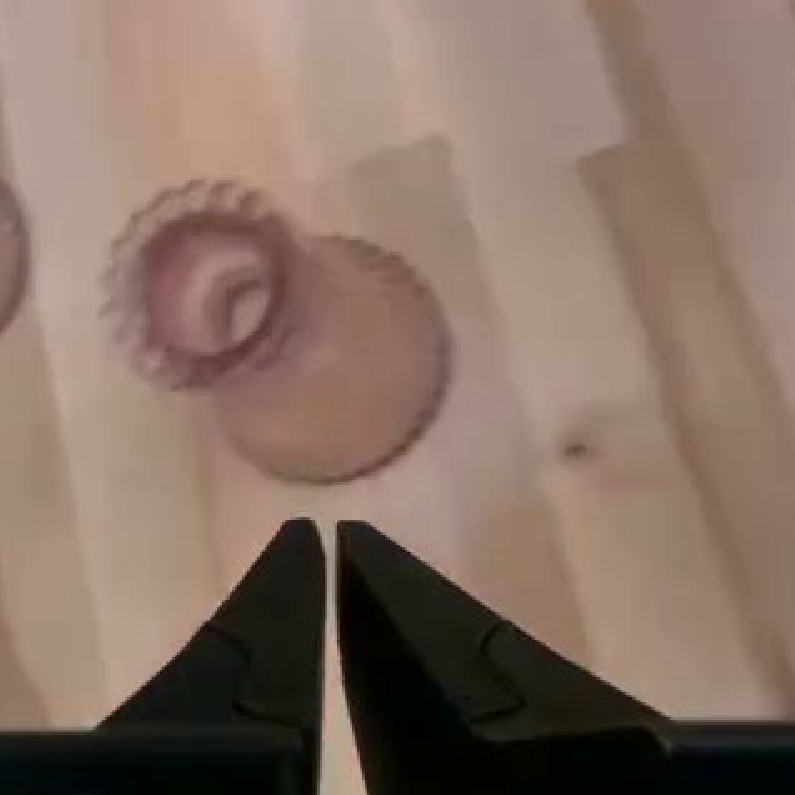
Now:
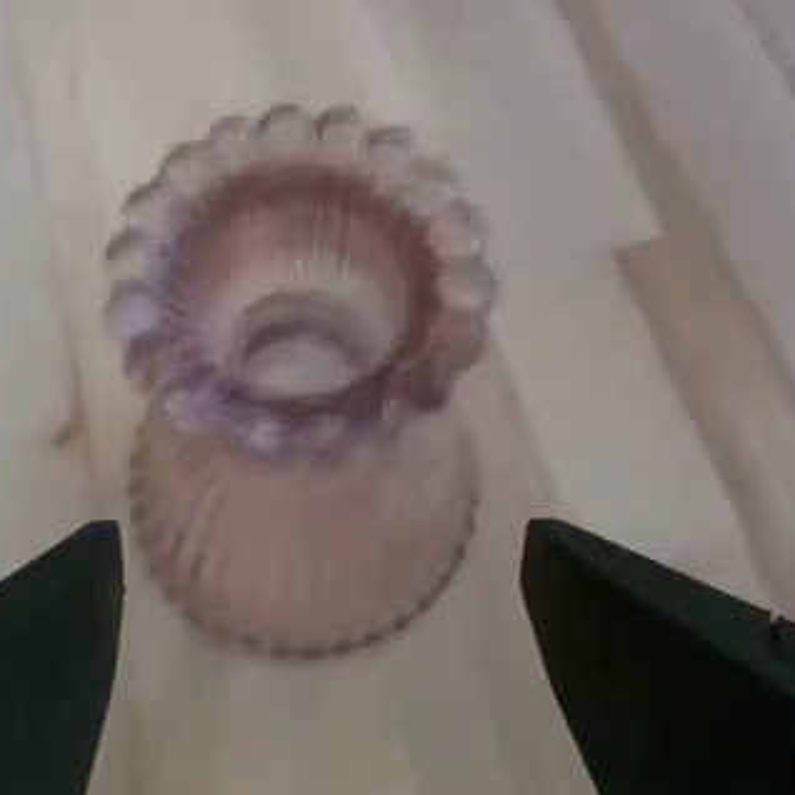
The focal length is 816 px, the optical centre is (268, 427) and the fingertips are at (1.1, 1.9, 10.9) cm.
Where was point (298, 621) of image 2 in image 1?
[328, 452]
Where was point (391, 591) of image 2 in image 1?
[381, 430]
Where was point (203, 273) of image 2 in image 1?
[167, 287]
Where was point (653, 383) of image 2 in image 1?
[603, 276]
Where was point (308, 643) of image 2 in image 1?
[340, 472]
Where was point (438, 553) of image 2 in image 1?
[415, 398]
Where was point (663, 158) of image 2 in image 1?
[643, 73]
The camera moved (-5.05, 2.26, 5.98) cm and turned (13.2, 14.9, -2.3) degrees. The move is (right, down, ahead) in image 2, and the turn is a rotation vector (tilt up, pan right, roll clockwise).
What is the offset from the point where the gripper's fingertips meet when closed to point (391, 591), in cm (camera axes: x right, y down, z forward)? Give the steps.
In image 1: (381, 430)
Lens distortion: small
Without the rotation = (381, 430) rotated by (-13.2, -14.9, 2.3) degrees = (163, 623)
Shift in x = 163 − 391 = -228 px
Pixels from centre = 163 − 268 = -105 px
Depth = (focal length × move right − pixels from centre × move ahead) / shift = (816 × (-5.05) − (-105) × 5.98) / (-228) = (-4120.8 − (-627.9)) / (-228) = -3492.9 / (-228) = 15.3 cm
Right of the camera = (x − centre x) × depth / focal length = (391 − 268) × 15.3 / 816 = 2.3 cm
Down from the camera = (y − centre y) × depth / focal length = (591 − 427) × 15.3 / 816 = 3.1 cm
From the fingertips = (right, down, depth) − fingertips = (2.3, 3.1, 15.3) − (1.1, 1.9, 10.9) = (1.2, 1.2, 4.4) cm
Between the fingers? no
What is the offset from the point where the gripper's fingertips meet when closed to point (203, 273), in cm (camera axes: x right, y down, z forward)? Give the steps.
In image 1: (167, 287)
Lens distortion: small
Without the rotation = (167, 287) rotated by (-13.2, -14.9, 2.3) degrees = (-56, 466)
Shift in x = -56 − 203 = -259 px
Pixels from centre = -56 − 268 = -324 px
Depth = (focal length × move right − pixels from centre × move ahead) / shift = (816 × (-5.05) − (-324) × 5.98) / (-259) = (-4120.8 − (-1937.52)) / (-259) = -2183.28 / (-259) = 8.4 cm
Right of the camera = (x − centre x) × depth / focal length = (203 − 268) × 8.4 / 816 = -0.7 cm
Down from the camera = (y − centre y) × depth / focal length = (273 − 427) × 8.4 / 816 = -1.6 cm
From the fingertips = (right, down, depth) − fingertips = (-0.7, -1.6, 8.4) − (1.1, 1.9, 10.9) = (-1.8, -3.5, -2.5) cm
Between the fingers? no
